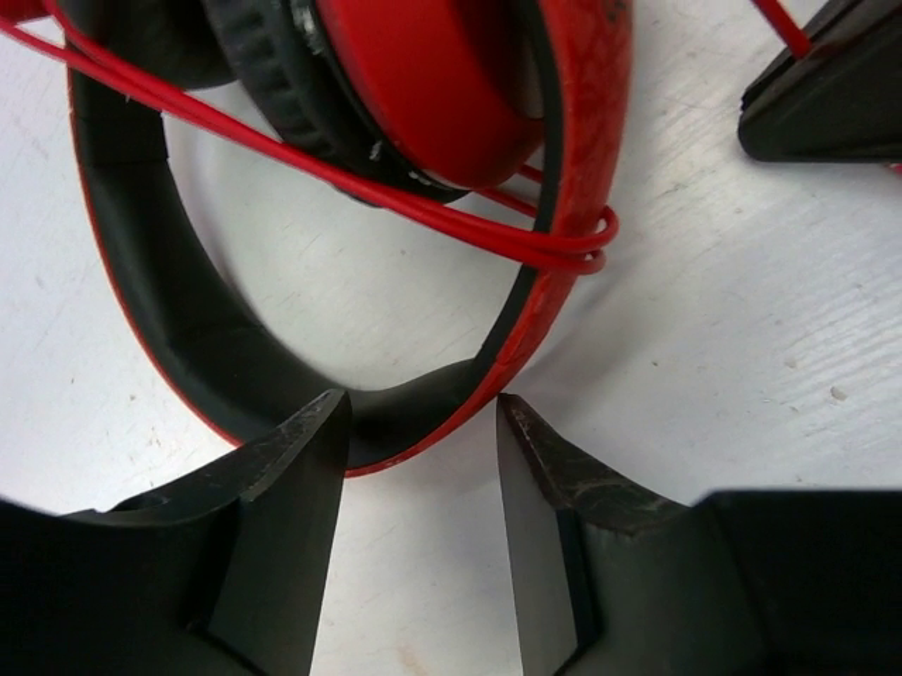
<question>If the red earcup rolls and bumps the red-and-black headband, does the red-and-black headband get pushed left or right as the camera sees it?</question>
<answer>left</answer>
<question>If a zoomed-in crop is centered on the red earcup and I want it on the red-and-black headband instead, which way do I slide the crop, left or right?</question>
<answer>left</answer>
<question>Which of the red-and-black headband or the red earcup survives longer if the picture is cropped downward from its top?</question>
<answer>the red-and-black headband</answer>
